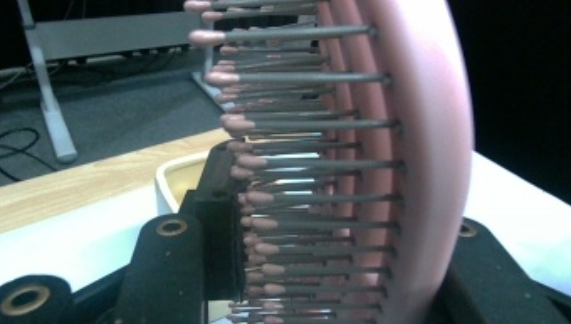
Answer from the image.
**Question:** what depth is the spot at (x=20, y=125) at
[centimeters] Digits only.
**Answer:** 143.4

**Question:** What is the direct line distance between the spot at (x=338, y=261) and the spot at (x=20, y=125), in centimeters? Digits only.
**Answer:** 176.6

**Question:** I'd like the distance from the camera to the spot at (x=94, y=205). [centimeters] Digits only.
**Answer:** 37.1

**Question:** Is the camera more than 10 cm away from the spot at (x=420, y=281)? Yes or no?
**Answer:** no

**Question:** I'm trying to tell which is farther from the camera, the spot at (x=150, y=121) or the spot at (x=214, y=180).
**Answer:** spot at (x=150, y=121)

